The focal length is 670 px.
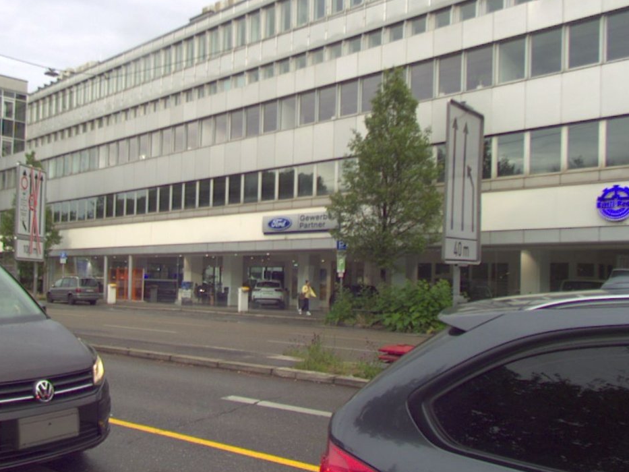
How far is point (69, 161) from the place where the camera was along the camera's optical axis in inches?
1901

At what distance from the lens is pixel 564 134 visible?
1145 inches

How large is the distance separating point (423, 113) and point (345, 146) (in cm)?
403

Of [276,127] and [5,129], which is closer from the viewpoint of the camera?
[276,127]

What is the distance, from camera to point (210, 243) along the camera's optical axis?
3705 centimetres

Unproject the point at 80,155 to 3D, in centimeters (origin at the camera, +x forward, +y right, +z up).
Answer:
(4880, -1757, 596)

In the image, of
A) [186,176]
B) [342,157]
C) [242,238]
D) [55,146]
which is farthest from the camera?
[55,146]

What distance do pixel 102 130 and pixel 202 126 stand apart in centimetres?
1680

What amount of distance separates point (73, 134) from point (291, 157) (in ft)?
97.0

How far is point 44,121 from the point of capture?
196ft

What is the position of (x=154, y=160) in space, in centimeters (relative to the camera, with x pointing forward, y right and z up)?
(4096, -995, 463)

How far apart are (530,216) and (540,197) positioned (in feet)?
2.42

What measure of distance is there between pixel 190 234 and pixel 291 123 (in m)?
8.60

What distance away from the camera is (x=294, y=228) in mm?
32913

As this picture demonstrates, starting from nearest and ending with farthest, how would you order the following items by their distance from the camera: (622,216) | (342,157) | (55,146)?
(622,216)
(342,157)
(55,146)

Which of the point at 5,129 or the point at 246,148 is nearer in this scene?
the point at 246,148

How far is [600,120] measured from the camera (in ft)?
82.1

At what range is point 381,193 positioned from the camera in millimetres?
25146

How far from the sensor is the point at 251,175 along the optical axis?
38440 millimetres

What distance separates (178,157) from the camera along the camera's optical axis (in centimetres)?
3938

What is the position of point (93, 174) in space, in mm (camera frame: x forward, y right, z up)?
(45642, -15526, 4266)

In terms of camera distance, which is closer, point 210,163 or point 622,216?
point 622,216

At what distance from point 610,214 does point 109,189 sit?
1212 inches
